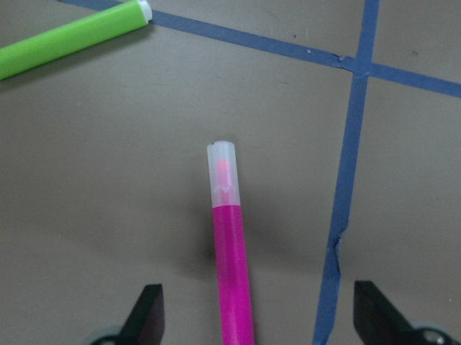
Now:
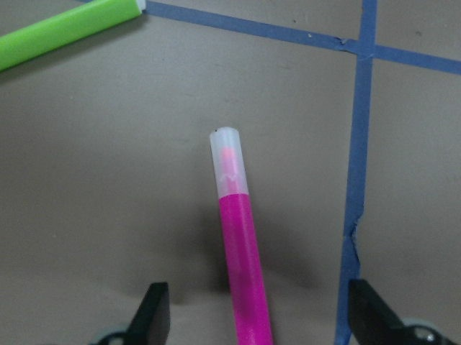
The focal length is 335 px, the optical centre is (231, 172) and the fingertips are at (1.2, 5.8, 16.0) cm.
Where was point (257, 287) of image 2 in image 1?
[243, 293]
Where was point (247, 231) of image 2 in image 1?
[236, 240]
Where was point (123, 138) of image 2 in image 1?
[126, 145]
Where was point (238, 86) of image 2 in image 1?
[237, 99]
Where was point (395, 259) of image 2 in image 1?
[374, 271]
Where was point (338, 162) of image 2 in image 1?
[328, 178]
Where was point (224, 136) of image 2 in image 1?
[220, 150]
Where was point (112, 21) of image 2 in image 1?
[119, 30]
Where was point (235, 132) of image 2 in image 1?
[231, 146]
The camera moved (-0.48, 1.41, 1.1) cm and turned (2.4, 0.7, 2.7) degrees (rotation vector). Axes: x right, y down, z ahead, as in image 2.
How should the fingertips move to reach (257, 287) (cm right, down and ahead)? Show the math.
Same point in image 1: (243, 293)
Lens distortion: small
Without the rotation = (243, 293) rotated by (-2.4, -0.7, -2.7) degrees = (245, 308)
Parallax in y = 308 - 287 = 21 px
Pixels from centre = 308 - 172 = 136 px
Depth = (focal length · move down - pixels from centre · move ahead) / parallax = (335 · 1.41 - 136 · 1.1) / 21 = (472.35 - 149.6) / 21 = 322.75 / 21 = 15.4 cm
Right of the camera = (x - centre x) · depth / focal length = (257 - 231) · 15.4 / 335 = 1.2 cm
Down from the camera = (y - centre y) · depth / focal length = (287 - 172) · 15.4 / 335 = 5.3 cm
Offset = (right, down, depth) - fingertips = (1.2, 5.3, 15.4) - (1.2, 5.8, 16.0) = (0.0, -0.5, -0.6) cm
Between the fingers? yes
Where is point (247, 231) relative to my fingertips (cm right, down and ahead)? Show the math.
Same point in image 1: (236, 240)
Lens distortion: small
Without the rotation = (236, 240) rotated by (-2.4, -0.7, -2.7) degrees = (235, 255)
Parallax in y = 255 - 231 = 24 px
Pixels from centre = 255 - 172 = 83 px
Depth = (focal length · move down - pixels from centre · move ahead) / parallax = (335 · 1.41 - 83 · 1.1) / 24 = (472.35 - 91.3) / 24 = 381.05 / 24 = 15.9 cm
Right of the camera = (x - centre x) · depth / focal length = (247 - 231) · 15.9 / 335 = 0.8 cm
Down from the camera = (y - centre y) · depth / focal length = (231 - 172) · 15.9 / 335 = 2.8 cm
Offset = (right, down, depth) - fingertips = (0.8, 2.8, 15.9) - (1.2, 5.8, 16.0) = (-0.4, -3.0, -0.1) cm
Between the fingers? no
